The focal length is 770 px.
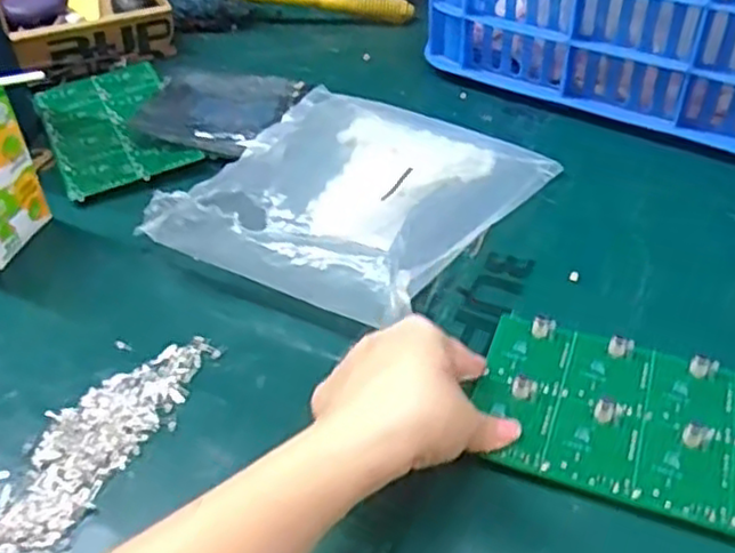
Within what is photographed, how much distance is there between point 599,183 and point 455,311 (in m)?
0.175

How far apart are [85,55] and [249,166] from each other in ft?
0.859

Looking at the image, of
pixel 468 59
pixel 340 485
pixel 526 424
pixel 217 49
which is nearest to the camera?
pixel 340 485

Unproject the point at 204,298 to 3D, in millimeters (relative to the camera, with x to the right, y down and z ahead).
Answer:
(-111, 15, 525)

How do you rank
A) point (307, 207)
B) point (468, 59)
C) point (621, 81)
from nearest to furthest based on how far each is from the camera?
point (307, 207) < point (621, 81) < point (468, 59)

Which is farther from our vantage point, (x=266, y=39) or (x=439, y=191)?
(x=266, y=39)

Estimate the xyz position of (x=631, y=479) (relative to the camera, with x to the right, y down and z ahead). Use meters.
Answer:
(0.133, 0.102, 0.388)

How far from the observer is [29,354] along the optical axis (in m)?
0.478

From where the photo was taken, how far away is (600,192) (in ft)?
1.876

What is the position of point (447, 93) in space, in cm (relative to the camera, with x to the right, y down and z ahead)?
(7.3, -16.5, 69.4)

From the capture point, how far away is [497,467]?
15.73 inches

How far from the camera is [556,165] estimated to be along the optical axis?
1.935 ft

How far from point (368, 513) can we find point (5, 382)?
236 millimetres

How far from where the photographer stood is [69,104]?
691mm

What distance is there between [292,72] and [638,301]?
39.3 cm

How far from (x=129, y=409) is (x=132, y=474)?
0.041 meters

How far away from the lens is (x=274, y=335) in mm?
511

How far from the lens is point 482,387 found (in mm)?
436

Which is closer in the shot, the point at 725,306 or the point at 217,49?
the point at 725,306

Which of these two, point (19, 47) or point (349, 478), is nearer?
point (349, 478)

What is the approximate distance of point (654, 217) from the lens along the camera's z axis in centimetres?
54.9

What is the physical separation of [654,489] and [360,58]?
0.503 m

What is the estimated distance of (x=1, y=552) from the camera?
37.4 cm
